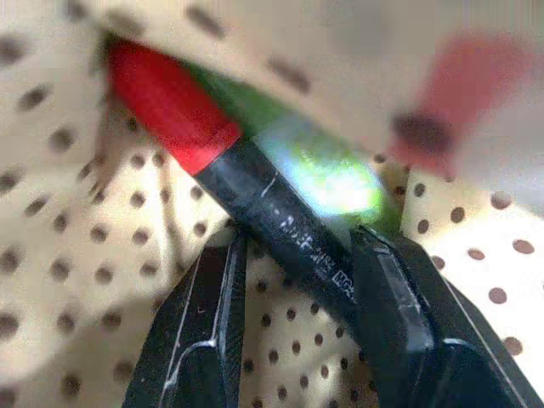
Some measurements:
- Tell me the distance between the camera and the red marker at <224, 166>.
- roughly 86 millimeters
- Depth estimate for pixel <303, 158>, please.
- roughly 102 millimeters
- Is the green marker at <315, 166> more in the foreground than pixel <58, 181>?
- no
- What's the distance from my viewpoint to pixel <71, 246>?
- roughly 83 millimeters
- How much distance separates the camera from pixel <138, 90>?
- roughly 82 millimeters
